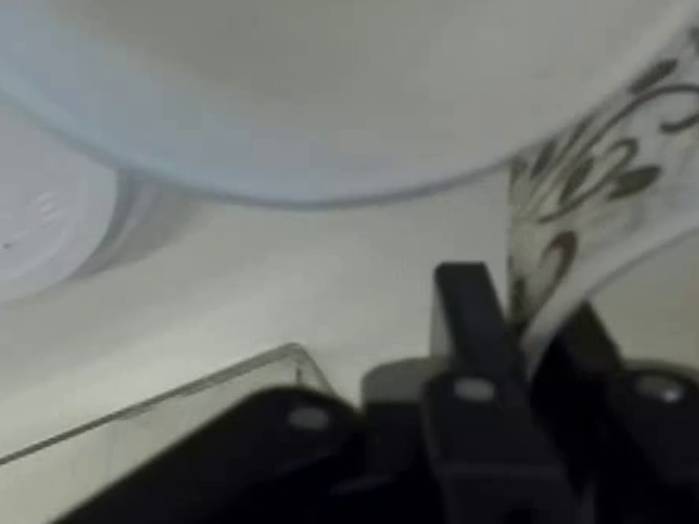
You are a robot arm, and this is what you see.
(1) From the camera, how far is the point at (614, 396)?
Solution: About 13.0 cm.
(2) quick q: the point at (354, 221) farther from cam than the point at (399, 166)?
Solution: Yep.
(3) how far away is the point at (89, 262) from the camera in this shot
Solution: About 25.3 cm.
